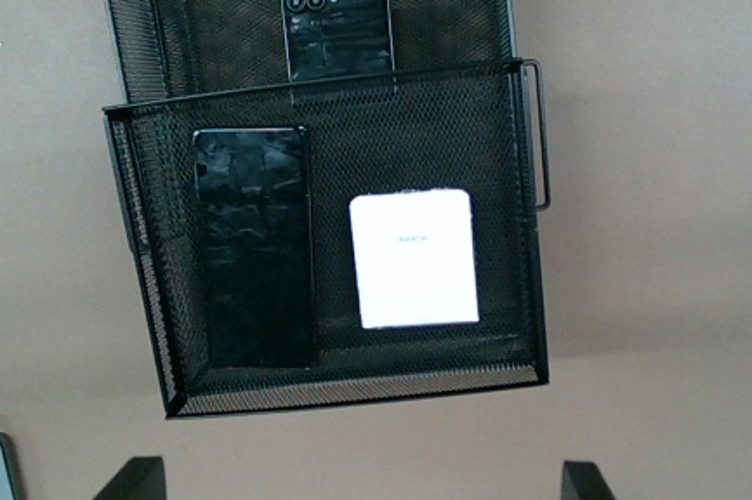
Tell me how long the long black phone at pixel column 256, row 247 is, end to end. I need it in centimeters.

15.5

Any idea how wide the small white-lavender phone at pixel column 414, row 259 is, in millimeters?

74

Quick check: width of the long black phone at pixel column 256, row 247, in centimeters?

7.2

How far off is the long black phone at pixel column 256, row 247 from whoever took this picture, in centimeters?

42.4

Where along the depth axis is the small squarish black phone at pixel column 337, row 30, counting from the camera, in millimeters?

448

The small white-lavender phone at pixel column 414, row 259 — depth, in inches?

16.3

